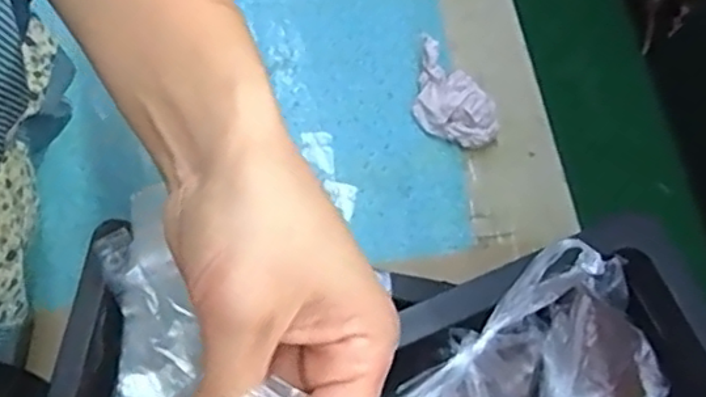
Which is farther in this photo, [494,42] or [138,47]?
[494,42]

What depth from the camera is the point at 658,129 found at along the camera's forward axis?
2.142ft

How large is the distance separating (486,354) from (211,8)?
0.745 feet

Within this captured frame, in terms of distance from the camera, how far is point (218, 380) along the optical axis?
21.7cm

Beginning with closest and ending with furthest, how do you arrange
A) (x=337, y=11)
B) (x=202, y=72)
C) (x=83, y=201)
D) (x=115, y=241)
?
(x=202, y=72), (x=115, y=241), (x=83, y=201), (x=337, y=11)

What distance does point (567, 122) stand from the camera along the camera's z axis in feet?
2.123

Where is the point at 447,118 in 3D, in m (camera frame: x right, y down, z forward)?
(0.075, -0.065, 0.601)

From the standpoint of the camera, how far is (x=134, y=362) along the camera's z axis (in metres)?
0.473

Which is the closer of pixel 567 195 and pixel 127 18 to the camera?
pixel 127 18

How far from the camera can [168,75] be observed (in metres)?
0.265

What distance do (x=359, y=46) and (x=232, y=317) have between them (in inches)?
18.27

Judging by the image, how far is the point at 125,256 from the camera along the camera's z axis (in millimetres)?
460

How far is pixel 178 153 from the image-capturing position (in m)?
0.260

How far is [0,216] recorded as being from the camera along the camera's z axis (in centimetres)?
39.9

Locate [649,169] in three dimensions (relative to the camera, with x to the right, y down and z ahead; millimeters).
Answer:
(242, -24, 633)

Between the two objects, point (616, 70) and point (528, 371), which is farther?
point (616, 70)

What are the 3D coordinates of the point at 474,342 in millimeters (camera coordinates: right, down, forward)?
(62, 74, 387)

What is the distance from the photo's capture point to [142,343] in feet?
1.550

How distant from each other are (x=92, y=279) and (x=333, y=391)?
0.913 ft

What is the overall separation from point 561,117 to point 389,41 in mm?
161

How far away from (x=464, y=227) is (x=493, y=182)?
4.6 cm

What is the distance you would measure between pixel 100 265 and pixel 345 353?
0.910 ft

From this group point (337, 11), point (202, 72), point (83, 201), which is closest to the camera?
point (202, 72)
